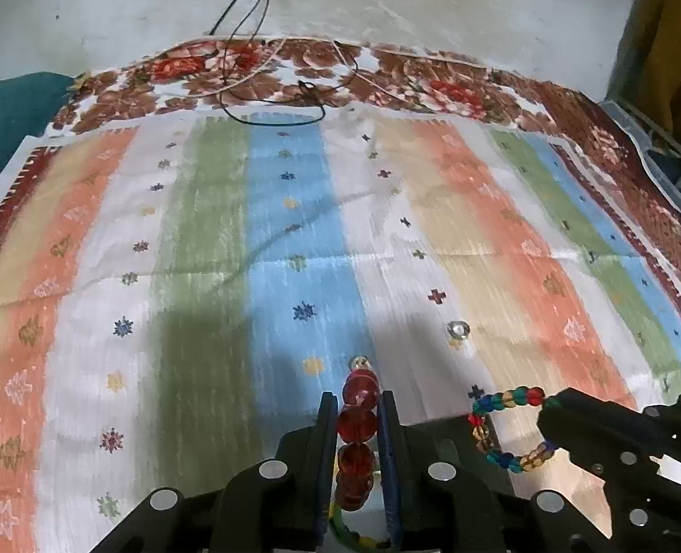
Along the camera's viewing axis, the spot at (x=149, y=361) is 29 centimeters out.
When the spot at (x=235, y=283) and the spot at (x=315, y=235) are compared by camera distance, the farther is the spot at (x=315, y=235).
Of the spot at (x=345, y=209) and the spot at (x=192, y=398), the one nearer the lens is the spot at (x=192, y=398).
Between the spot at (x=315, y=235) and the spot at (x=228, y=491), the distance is 36 centimeters.
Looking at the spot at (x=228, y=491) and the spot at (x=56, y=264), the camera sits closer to the spot at (x=228, y=491).
